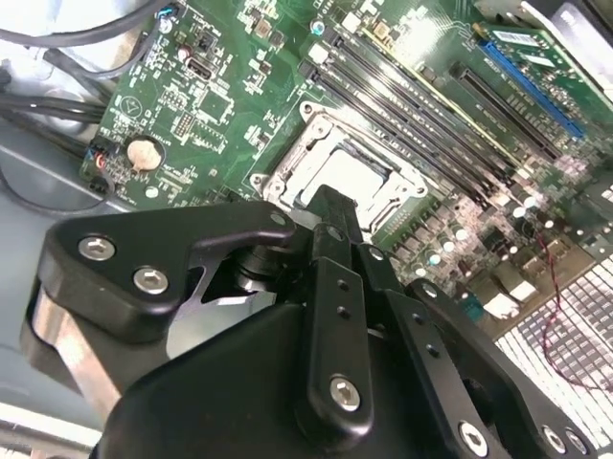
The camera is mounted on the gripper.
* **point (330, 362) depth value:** 69mm.
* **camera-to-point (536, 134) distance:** 230mm.
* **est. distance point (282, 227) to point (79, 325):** 60mm.
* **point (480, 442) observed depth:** 65mm.
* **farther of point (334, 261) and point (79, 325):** Point (334, 261).
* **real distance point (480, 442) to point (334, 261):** 59mm.
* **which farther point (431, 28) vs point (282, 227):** Point (431, 28).
